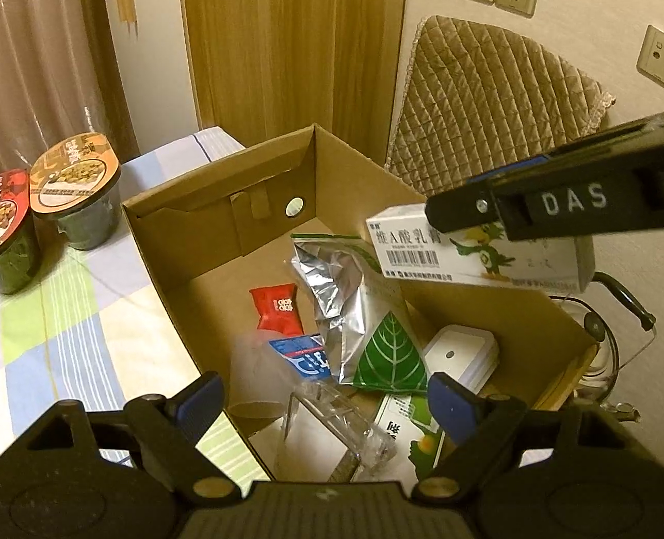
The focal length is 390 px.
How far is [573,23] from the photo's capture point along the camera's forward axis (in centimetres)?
48.5

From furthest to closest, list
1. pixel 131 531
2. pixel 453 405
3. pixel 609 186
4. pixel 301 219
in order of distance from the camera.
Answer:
1. pixel 301 219
2. pixel 453 405
3. pixel 609 186
4. pixel 131 531

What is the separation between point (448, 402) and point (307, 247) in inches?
9.87

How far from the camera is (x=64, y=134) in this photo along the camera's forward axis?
1235 mm

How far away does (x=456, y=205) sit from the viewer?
0.491ft

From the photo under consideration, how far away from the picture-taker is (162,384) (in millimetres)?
323

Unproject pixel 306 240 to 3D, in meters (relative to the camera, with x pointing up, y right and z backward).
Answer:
(0.027, -0.023, -0.355)

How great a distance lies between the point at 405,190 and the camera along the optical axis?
1.039ft

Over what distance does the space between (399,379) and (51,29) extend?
157.6 centimetres

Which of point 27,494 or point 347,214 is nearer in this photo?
point 27,494

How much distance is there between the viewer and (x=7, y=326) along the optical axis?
1.152 ft

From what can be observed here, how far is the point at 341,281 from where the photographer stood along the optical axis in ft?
1.047

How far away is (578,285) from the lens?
128mm

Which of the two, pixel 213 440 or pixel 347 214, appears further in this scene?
pixel 347 214

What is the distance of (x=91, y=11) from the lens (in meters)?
0.978

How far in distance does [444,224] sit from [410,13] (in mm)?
872

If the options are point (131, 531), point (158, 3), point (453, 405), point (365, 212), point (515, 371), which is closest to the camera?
point (131, 531)

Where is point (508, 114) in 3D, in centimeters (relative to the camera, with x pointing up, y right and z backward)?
(29.8, 33.5, -63.8)

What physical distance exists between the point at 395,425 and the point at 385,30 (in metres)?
0.914

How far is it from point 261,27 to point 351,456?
28.12 inches

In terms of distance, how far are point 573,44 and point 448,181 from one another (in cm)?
42.7

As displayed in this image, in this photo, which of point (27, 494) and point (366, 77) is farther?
point (366, 77)

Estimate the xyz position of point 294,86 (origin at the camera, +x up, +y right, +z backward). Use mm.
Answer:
(394, -79, -761)
